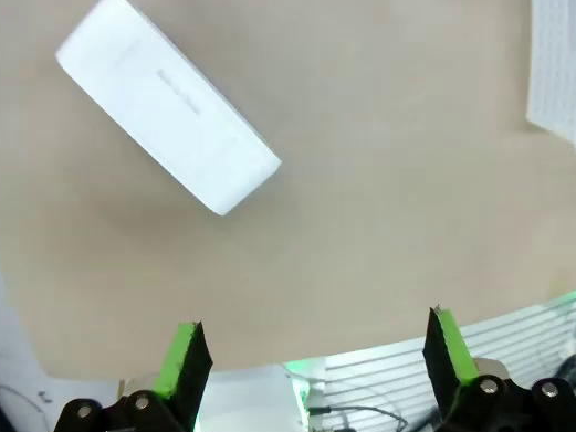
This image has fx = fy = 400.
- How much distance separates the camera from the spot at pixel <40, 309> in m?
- Maybe 0.296 meters.
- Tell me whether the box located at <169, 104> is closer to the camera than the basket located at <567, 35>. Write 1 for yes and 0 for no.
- 1
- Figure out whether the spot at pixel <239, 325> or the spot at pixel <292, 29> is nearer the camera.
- The spot at pixel <292, 29> is nearer the lens.
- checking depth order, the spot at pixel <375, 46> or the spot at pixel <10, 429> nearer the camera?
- The spot at pixel <375, 46> is nearer.
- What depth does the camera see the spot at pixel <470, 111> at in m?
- About 0.309 meters.
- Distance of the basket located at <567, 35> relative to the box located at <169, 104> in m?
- 0.304 meters
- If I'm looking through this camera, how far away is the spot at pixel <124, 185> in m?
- The depth is 0.274 meters.
